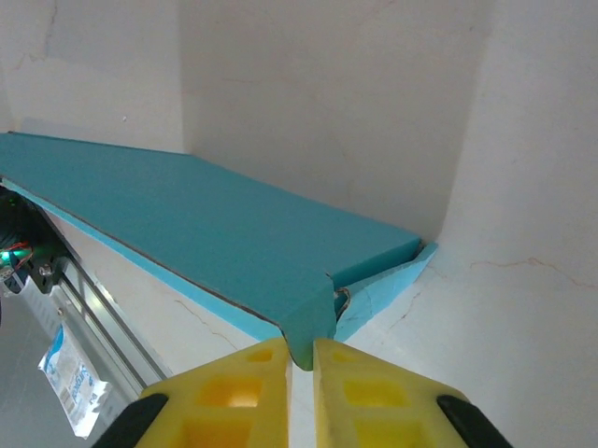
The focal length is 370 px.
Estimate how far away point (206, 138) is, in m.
0.292
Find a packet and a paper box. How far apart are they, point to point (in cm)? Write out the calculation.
Packet: pixel (65, 383), depth ≈ 40.9 cm
Paper box: pixel (188, 225), depth ≈ 15.1 cm
Offset across the image ≈ 28.0 cm
Depth offset = 40.9 − 15.1 = 25.8 cm
Total distance = √(offset across the image² + depth offset²) = √(28.0² + 25.8²) = 38.1 cm
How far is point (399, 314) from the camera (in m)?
0.224
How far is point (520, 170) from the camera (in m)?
0.186
